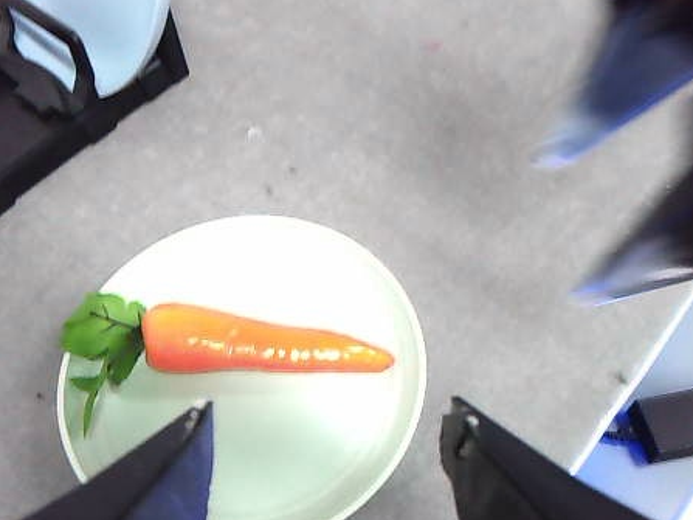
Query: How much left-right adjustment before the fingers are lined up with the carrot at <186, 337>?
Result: Left: 8.0 centimeters.
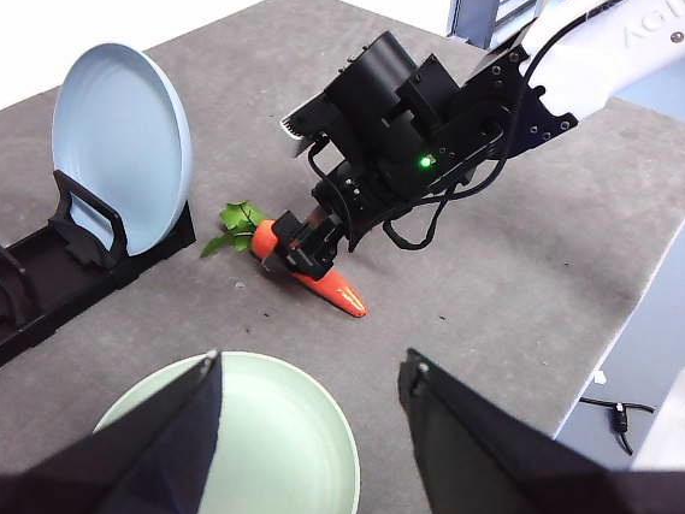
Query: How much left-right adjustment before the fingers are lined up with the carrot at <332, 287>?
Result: Right: 1.8 centimeters.
